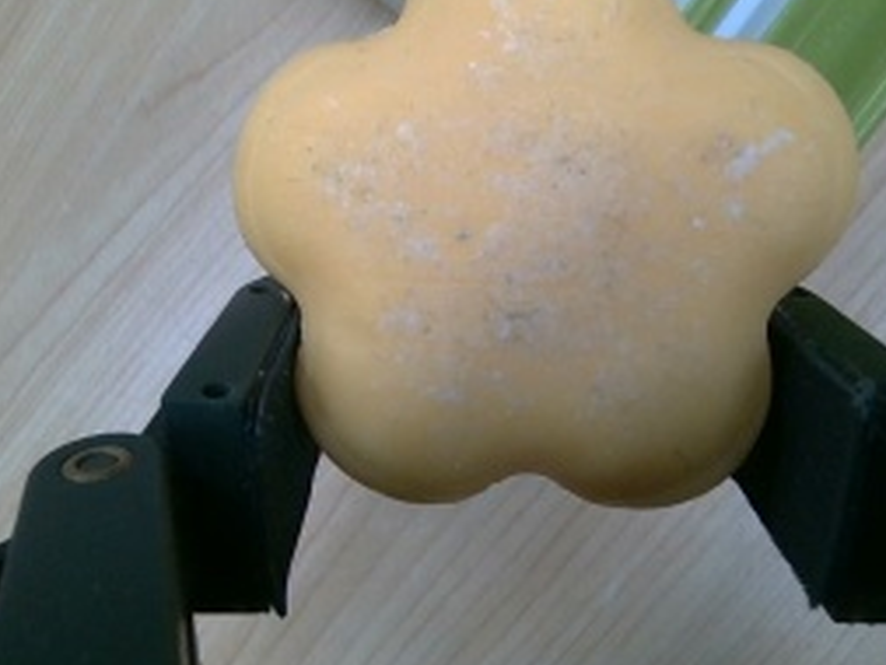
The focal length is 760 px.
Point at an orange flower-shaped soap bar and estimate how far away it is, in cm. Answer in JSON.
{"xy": [548, 176], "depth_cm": 6.1}
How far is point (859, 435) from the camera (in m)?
0.064
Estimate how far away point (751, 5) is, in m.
0.162
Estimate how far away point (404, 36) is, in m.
0.065
